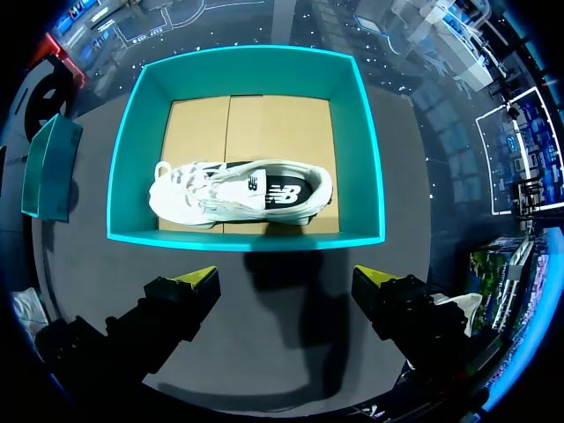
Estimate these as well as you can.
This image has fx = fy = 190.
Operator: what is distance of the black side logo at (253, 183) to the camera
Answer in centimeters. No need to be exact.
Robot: about 23 centimeters
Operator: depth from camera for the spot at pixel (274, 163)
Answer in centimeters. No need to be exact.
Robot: about 24 centimeters
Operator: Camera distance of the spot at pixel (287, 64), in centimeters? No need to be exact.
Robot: about 26 centimeters
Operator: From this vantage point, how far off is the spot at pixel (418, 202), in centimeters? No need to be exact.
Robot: about 37 centimeters
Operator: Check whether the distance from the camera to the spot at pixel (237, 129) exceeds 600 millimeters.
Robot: no
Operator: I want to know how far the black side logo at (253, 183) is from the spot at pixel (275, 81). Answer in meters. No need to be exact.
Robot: about 0.22 meters
